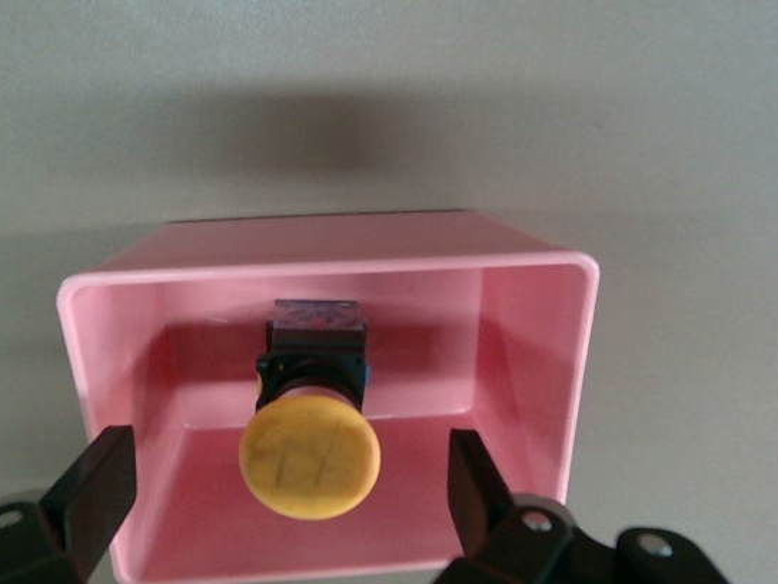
The yellow button located at (309, 460) lies roughly 1.7 centimetres from the fingertips.
